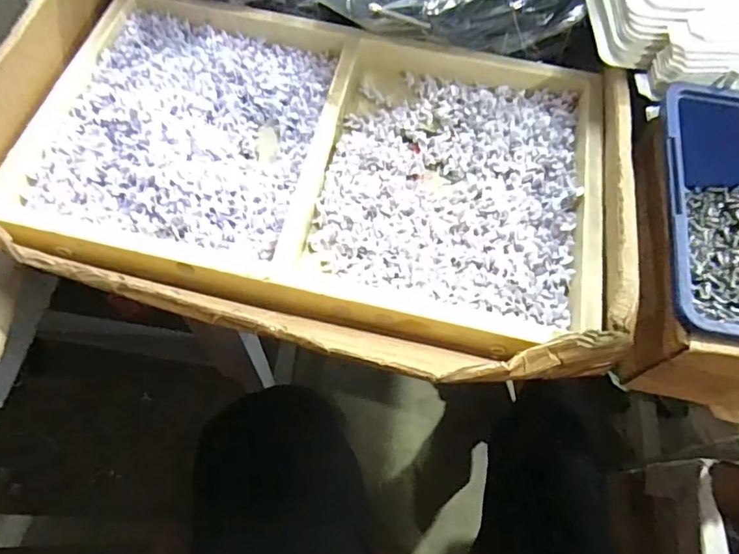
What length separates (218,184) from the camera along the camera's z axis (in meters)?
0.272

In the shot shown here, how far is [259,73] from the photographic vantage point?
32.0 cm

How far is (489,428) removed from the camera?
0.963m

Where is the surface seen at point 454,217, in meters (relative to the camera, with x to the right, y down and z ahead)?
(0.049, -0.034, 0.289)

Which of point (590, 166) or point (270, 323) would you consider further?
point (590, 166)

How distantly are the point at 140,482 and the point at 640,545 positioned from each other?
0.860 m

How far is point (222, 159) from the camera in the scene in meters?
0.287

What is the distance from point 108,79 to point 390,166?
180mm

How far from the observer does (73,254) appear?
256 millimetres

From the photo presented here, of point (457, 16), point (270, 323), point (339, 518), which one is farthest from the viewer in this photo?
point (339, 518)

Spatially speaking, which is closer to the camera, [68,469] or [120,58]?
[120,58]

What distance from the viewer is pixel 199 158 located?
280mm

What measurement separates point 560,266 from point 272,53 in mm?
230

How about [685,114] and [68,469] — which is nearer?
[685,114]

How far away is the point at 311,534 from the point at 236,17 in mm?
406

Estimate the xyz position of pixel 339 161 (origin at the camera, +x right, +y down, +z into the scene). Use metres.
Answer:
(-0.019, -0.069, 0.302)

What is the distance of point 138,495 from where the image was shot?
913mm

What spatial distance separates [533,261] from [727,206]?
128 millimetres

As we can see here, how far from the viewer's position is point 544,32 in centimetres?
32.6

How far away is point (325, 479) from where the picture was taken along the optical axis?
1.487 feet

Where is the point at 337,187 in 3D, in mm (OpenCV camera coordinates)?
(-19, -51, 292)

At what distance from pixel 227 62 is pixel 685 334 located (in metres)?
0.293

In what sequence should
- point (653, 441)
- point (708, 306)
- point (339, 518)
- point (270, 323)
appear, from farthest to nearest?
point (653, 441) > point (339, 518) > point (708, 306) > point (270, 323)
